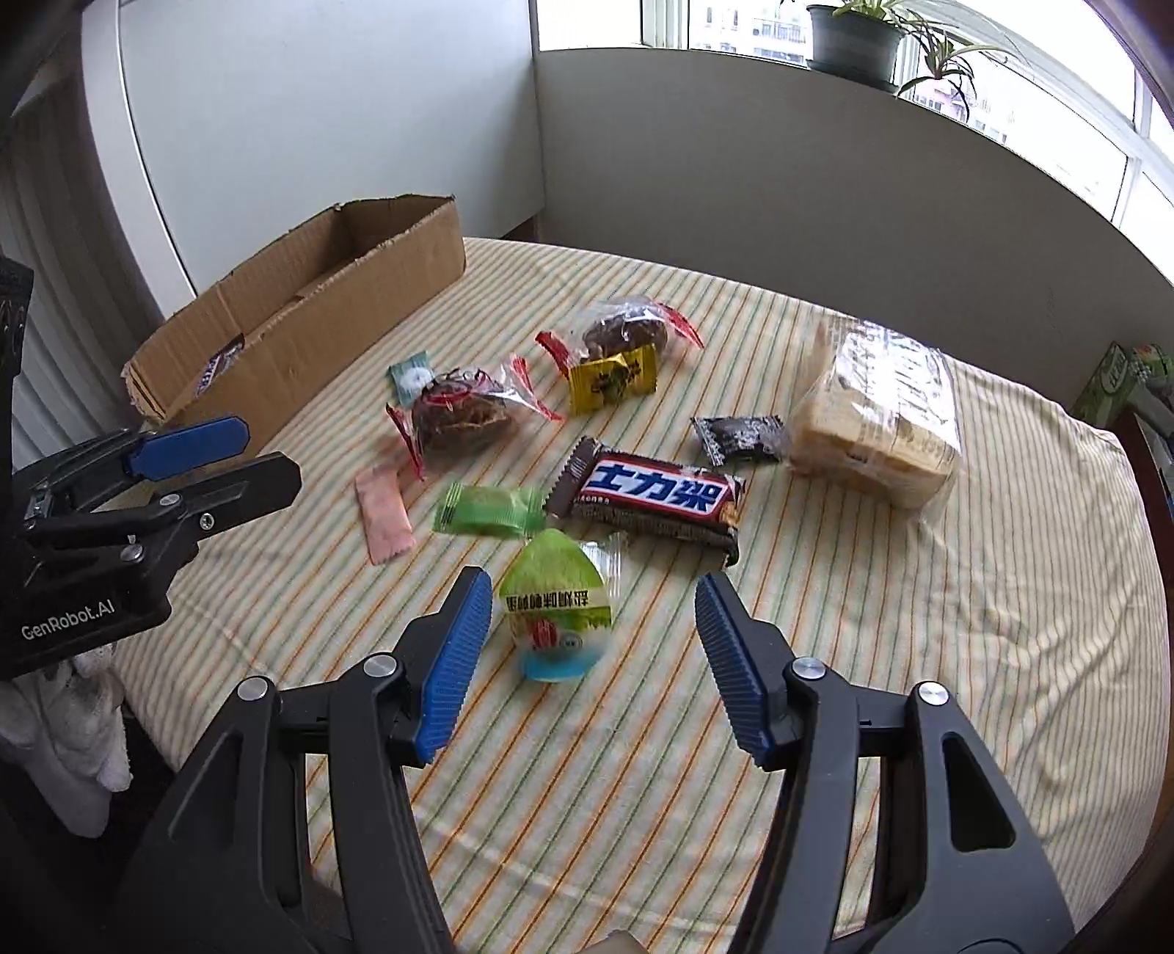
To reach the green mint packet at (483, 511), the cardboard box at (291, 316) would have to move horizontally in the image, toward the right.
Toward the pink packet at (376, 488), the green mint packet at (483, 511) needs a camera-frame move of 55 mm to the left, 9 mm up and 11 mm forward.
